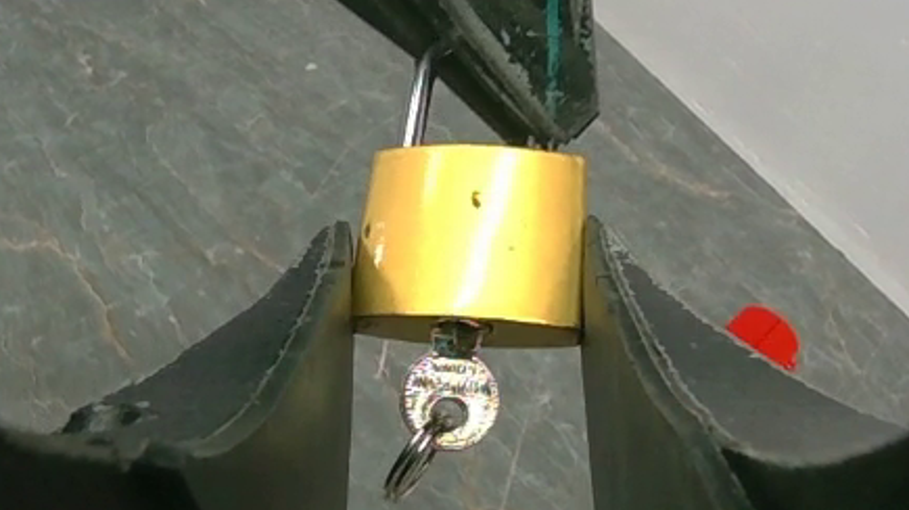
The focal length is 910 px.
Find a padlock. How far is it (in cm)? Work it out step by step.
Position in the image: (471, 249)
Edge pixels: (369, 193), (584, 205)
Size in the image = √((584 − 369)² + (205 − 193)²) = 215 px
True size ≈ 3.6 cm
Distance from the camera = focal length × true size / size in the image = 910 × 3.6 / 215 = 15.2 cm
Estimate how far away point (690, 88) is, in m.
0.802
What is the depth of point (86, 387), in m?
0.385
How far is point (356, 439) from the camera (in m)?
0.414
